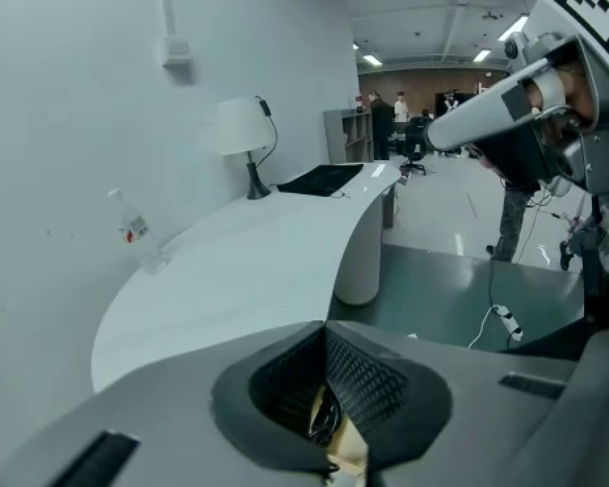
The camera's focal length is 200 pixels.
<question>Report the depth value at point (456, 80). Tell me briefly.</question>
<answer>Somewhere near 314 cm.</answer>
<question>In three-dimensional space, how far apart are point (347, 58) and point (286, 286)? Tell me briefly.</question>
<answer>Approximately 211 cm.</answer>
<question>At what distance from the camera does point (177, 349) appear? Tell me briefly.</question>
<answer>Looks like 28 cm.</answer>
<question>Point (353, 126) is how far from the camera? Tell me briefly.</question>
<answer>It's about 148 cm away.</answer>
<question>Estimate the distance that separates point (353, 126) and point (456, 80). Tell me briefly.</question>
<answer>~476 cm</answer>
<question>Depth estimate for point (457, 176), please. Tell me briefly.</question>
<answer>I'd estimate 284 cm.</answer>
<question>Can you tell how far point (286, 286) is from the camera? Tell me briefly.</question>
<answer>Roughly 36 cm.</answer>
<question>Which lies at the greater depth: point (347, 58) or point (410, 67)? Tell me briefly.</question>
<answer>Point (410, 67) is further away.</answer>
